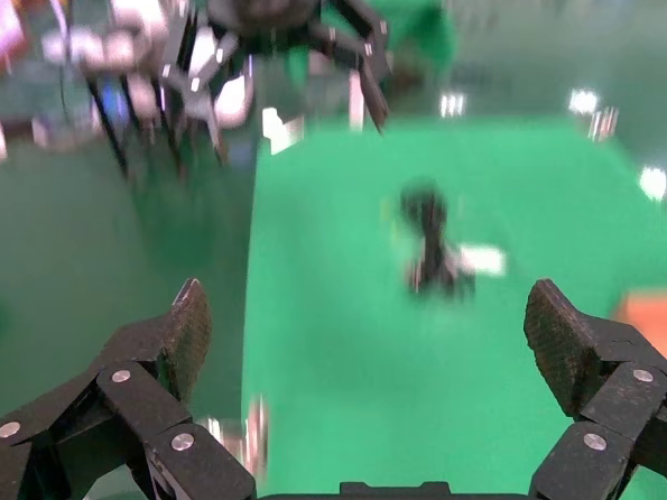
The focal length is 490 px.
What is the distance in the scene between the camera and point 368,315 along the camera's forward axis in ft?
2.784

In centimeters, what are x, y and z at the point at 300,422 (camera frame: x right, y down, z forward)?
(-4.7, 24.9, 70.1)

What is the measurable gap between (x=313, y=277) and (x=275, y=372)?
0.218 meters

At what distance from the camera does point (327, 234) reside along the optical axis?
1.010 meters

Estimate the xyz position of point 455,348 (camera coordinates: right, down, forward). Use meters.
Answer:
(0.199, 0.161, 0.794)

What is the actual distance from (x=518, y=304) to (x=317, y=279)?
1.190 feet

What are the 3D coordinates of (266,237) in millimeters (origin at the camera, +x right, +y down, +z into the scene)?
(-139, -26, 1011)

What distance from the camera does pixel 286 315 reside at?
0.851m

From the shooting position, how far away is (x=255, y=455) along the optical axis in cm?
66.1

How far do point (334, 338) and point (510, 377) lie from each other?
0.933ft

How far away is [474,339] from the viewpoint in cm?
80.8

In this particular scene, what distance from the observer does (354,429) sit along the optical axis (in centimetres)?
69.0

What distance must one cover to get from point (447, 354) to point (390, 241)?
0.941ft

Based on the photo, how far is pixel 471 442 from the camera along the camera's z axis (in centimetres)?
67.6

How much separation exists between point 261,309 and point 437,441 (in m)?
0.367

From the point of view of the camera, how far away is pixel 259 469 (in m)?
0.653

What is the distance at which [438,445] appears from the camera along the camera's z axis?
2.206 ft
